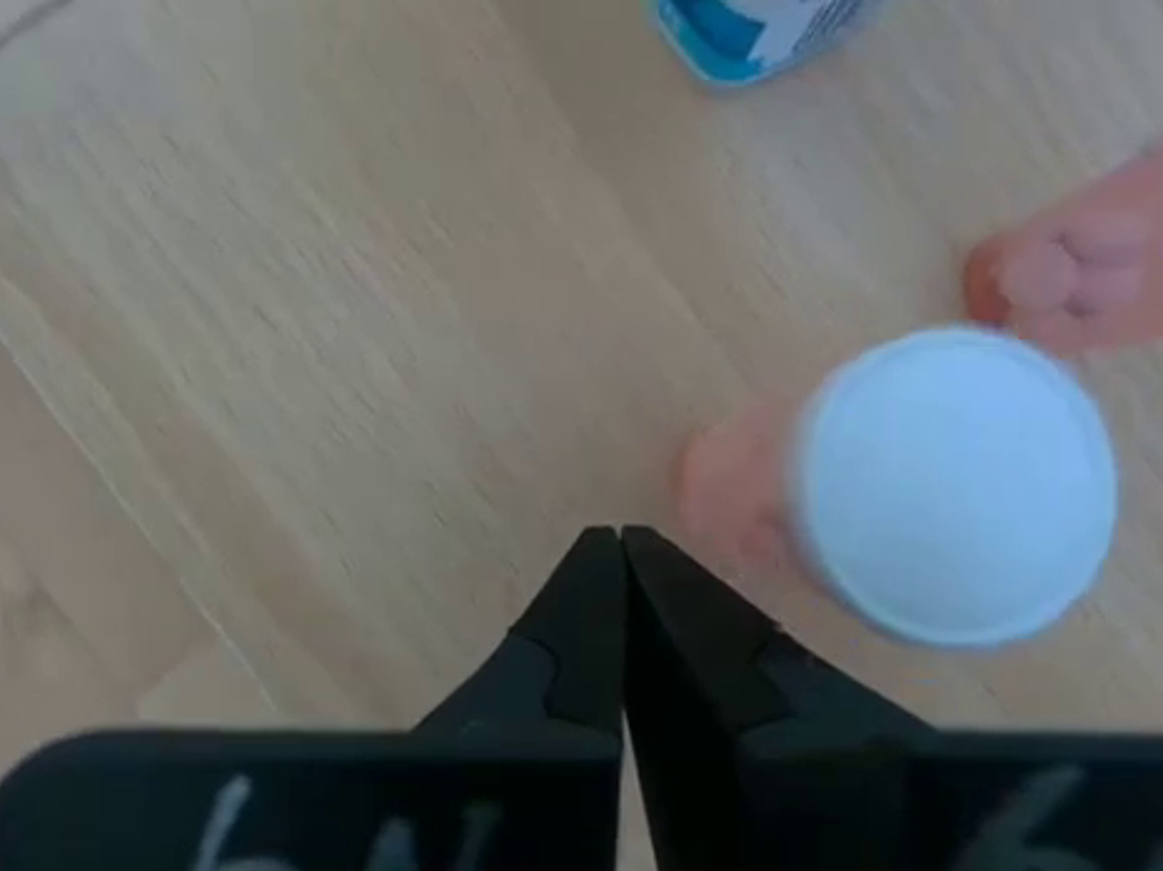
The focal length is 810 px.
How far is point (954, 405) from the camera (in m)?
0.063
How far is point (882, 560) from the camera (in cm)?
6.3
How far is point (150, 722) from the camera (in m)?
0.162
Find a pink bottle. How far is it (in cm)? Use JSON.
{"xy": [959, 487], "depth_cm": 6.2}
